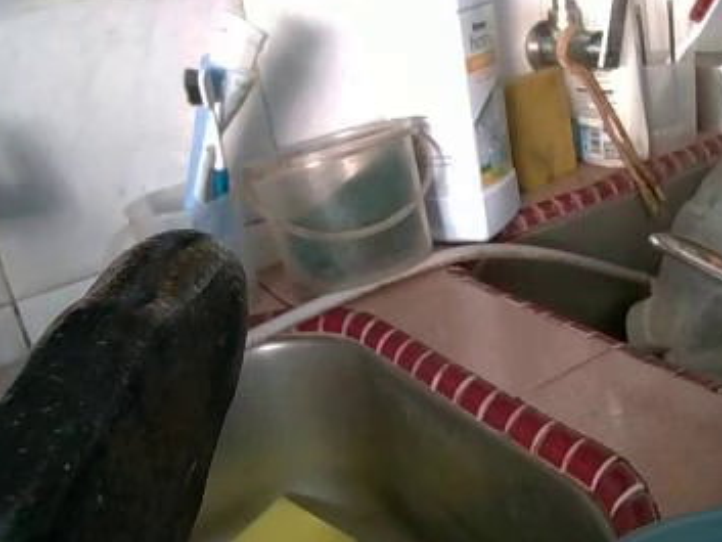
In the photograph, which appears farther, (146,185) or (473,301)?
(146,185)

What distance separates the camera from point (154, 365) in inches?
2.97

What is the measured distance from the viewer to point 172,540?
8.4cm

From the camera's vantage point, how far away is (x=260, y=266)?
551mm

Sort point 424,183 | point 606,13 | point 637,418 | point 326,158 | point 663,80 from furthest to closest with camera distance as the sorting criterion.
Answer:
point 663,80 → point 606,13 → point 424,183 → point 326,158 → point 637,418

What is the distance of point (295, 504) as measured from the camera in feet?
1.75

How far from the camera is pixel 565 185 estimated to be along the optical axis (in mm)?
652

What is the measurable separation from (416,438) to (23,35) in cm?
32.4

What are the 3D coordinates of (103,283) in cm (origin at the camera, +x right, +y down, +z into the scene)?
(-2.5, 0.1, 8.4)

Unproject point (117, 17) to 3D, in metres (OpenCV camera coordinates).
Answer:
(-0.149, -0.157, 0.513)

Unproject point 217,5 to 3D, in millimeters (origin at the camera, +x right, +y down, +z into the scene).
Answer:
(-93, -175, 540)

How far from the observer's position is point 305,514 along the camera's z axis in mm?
523

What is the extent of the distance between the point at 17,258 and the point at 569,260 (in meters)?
0.37

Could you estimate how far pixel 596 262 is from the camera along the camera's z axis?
61.2 cm

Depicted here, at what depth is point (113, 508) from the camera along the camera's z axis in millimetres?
69

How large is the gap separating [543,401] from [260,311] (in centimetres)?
21.4

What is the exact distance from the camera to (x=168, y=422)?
80 mm

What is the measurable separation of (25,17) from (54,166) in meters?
0.09

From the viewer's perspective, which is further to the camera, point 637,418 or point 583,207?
point 583,207

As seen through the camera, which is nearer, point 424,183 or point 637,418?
point 637,418

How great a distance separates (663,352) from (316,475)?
272 millimetres

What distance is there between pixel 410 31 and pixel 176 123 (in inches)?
6.45

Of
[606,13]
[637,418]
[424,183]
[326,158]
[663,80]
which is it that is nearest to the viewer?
[637,418]
